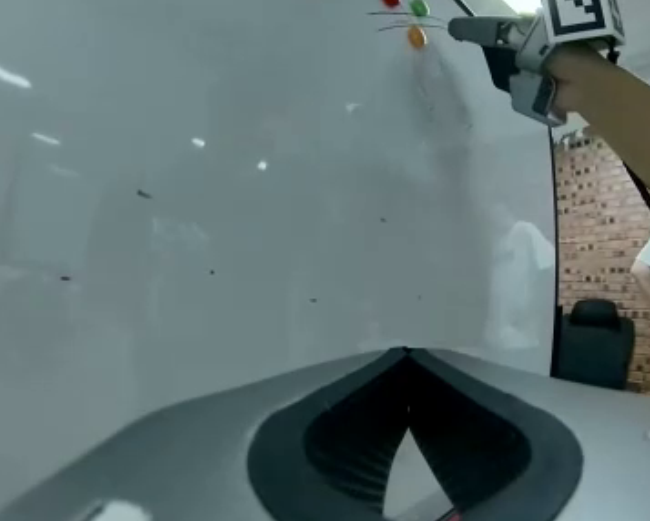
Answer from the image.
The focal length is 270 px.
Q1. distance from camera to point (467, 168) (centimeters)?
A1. 32.8

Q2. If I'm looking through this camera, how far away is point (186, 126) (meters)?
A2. 0.179

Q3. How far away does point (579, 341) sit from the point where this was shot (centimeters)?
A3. 127.8

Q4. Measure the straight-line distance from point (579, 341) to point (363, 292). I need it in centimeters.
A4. 194.6

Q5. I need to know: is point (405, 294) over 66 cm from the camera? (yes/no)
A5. no

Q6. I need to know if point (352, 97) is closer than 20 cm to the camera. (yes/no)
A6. no

